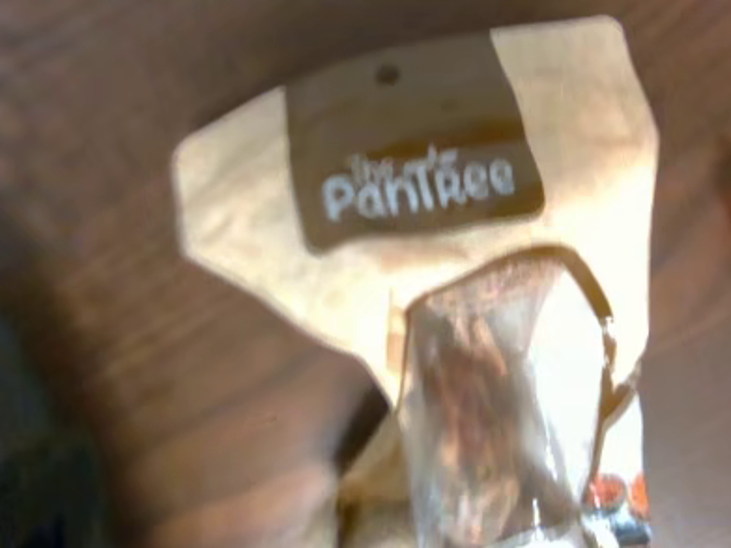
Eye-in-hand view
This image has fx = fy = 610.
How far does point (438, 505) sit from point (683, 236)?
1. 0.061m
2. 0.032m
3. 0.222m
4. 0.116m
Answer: 4
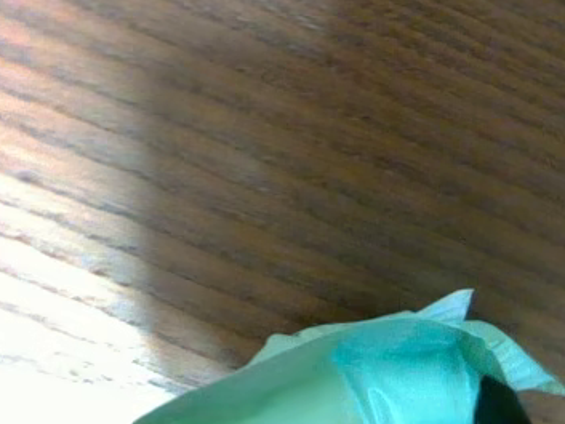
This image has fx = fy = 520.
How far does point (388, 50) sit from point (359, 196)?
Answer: 0.025m.
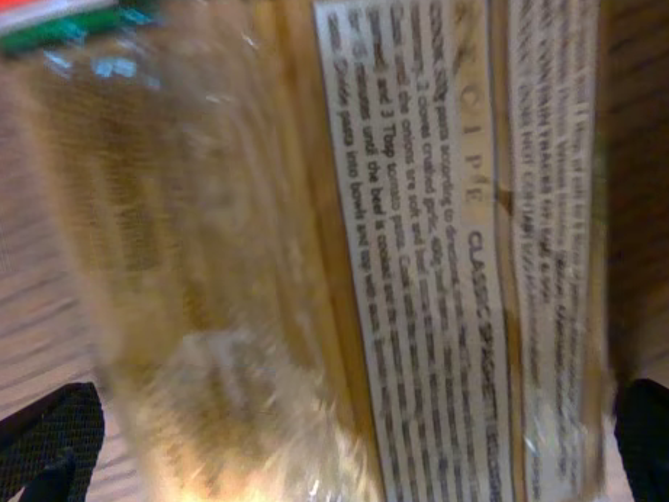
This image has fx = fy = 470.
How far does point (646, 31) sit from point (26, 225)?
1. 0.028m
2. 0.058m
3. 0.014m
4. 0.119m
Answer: 4
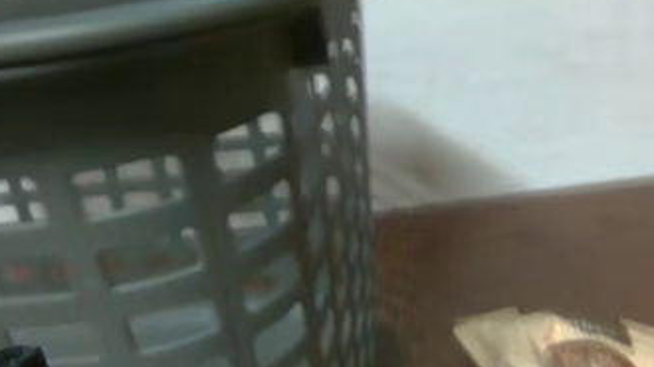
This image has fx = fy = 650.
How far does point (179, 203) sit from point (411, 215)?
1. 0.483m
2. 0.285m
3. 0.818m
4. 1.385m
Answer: 1
